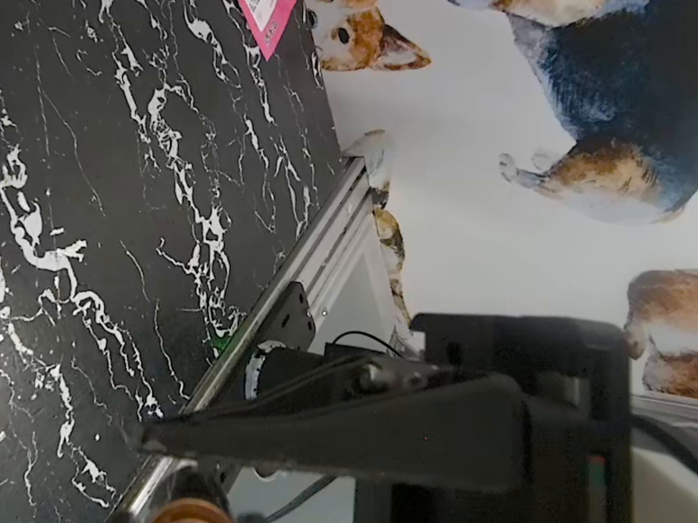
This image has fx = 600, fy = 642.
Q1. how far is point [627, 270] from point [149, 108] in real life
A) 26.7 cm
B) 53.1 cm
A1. B)

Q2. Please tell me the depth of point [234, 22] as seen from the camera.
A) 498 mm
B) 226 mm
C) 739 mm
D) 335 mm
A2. A)

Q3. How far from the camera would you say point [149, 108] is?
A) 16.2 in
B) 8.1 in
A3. A)

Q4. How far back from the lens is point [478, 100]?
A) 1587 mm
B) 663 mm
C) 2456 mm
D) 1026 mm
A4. B)

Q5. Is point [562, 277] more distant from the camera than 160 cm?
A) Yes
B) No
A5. B)

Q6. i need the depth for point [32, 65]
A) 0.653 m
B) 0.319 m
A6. B)

